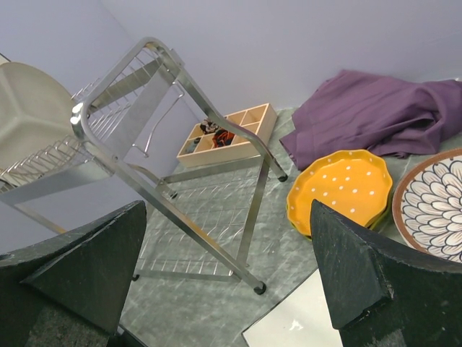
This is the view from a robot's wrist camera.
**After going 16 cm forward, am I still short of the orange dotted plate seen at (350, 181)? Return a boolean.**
true

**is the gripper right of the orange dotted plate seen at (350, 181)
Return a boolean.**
false

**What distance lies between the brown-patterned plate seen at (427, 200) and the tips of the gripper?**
16.2 in

